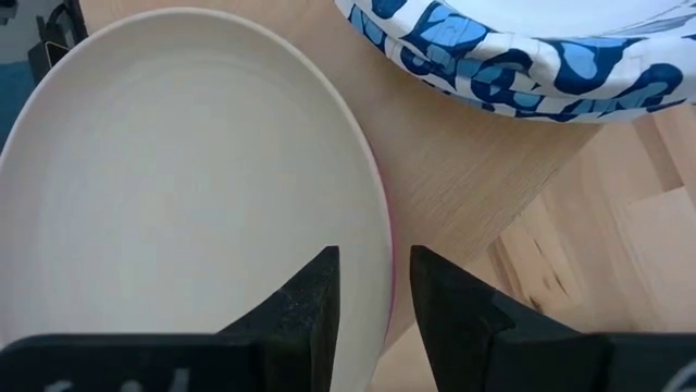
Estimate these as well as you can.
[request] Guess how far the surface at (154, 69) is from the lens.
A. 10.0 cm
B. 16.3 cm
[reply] B. 16.3 cm
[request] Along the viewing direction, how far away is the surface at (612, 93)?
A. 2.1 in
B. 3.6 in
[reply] B. 3.6 in
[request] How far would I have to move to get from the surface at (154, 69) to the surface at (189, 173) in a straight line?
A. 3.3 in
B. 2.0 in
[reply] B. 2.0 in
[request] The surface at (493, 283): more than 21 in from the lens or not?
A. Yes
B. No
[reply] B. No
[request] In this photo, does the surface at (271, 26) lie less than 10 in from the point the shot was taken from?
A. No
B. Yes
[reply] B. Yes
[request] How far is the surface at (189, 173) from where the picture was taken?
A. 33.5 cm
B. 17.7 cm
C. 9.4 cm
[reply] B. 17.7 cm
